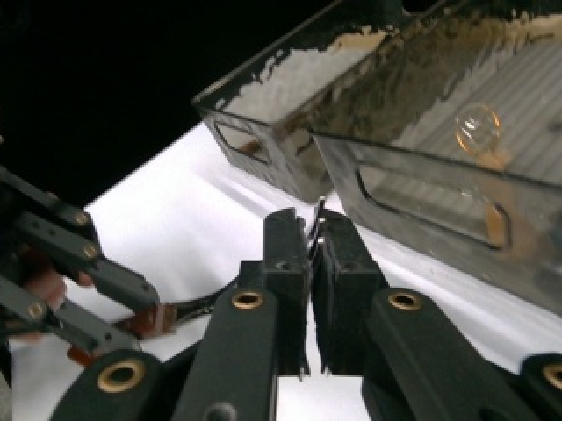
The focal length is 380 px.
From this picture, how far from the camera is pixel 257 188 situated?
13.80 inches

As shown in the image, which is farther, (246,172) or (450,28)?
(246,172)

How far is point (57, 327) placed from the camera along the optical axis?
16.7 centimetres

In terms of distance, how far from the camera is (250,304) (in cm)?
6.6

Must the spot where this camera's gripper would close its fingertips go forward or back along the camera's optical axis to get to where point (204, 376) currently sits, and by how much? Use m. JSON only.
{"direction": "back", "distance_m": 0.062}

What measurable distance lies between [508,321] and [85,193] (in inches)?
42.60

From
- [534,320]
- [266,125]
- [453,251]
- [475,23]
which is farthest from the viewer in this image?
[475,23]

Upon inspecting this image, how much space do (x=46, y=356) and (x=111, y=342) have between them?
183 millimetres

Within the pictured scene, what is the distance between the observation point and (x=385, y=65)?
0.915 ft

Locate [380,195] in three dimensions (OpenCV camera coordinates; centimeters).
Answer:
(7.1, -1.1, 27.6)

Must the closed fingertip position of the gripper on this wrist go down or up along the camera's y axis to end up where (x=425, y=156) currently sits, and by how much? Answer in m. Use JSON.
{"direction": "up", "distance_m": 0.029}

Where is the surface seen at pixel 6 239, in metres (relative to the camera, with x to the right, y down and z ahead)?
(-0.143, 0.015, 0.191)

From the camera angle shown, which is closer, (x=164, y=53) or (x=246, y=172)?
(x=246, y=172)

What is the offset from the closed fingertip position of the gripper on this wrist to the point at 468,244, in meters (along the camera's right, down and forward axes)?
(0.085, 0.010, 0.072)

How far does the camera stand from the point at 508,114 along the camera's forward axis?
28.3 cm

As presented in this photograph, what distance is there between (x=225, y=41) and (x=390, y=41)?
89.9 cm

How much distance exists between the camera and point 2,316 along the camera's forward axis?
6.64 inches

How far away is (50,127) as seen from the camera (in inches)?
36.74

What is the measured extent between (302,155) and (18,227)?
0.586 feet

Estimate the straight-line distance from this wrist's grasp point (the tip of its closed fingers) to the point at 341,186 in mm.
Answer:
135

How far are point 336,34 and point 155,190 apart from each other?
0.901ft

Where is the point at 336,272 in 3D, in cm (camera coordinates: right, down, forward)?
(1.1, 1.2, 7.5)

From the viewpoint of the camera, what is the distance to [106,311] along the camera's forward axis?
30.9cm

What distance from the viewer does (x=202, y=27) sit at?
1.028 m

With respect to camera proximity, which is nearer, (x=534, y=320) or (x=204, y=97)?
(x=534, y=320)

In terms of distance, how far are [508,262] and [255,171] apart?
22.6cm

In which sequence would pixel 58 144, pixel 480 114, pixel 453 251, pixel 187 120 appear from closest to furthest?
pixel 453 251 → pixel 480 114 → pixel 58 144 → pixel 187 120
